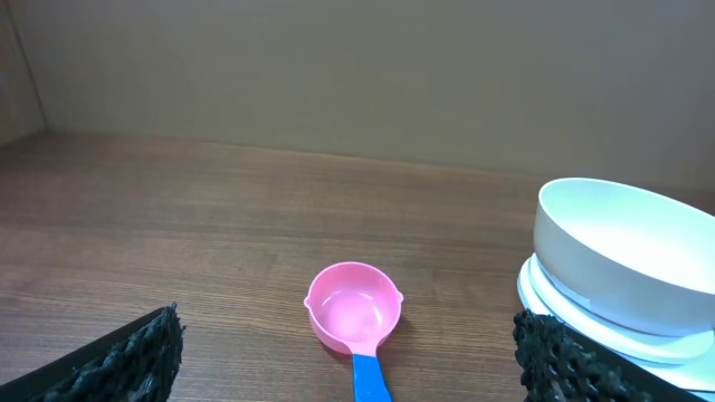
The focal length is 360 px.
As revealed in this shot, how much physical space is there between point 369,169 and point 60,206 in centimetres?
40.2

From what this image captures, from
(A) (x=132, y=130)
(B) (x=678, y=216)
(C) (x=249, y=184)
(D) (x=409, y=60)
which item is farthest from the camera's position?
(A) (x=132, y=130)

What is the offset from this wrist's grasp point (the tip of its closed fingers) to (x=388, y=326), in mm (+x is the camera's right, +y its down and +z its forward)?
(24, 64, 188)

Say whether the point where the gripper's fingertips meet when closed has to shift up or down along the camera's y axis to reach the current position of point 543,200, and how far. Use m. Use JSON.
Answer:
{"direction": "up", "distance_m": 0.035}

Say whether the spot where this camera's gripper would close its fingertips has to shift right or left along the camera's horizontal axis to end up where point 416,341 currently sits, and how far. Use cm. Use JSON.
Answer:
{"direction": "right", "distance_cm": 4.8}

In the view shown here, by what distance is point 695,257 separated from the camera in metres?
0.33

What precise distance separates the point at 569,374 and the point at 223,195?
1.473 ft

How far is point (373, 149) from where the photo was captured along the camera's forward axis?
62.2cm

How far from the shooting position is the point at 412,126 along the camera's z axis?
0.60 m

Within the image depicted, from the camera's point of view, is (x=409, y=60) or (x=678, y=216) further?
(x=409, y=60)

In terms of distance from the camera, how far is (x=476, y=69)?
55.2 centimetres

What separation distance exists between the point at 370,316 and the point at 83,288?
0.25 meters

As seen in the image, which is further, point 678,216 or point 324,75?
point 324,75

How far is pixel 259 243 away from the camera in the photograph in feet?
1.28

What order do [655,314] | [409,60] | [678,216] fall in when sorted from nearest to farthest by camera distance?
[655,314] → [678,216] → [409,60]

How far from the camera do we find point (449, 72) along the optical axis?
21.83 inches

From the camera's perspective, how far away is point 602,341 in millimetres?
278

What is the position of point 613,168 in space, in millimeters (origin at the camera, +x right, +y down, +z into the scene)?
(440, -59, 620)

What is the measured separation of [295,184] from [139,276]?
234 mm

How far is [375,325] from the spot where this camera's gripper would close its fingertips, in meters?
0.22

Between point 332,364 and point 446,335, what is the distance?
101 millimetres

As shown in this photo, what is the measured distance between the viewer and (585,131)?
0.59m

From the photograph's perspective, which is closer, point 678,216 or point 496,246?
point 678,216

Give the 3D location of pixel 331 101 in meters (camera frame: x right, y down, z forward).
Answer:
(-0.045, -0.163, 0.584)

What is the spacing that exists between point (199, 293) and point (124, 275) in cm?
7.5

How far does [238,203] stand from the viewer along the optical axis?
17.88 inches

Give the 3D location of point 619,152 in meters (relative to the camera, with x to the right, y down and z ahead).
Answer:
(0.440, -0.084, 0.606)
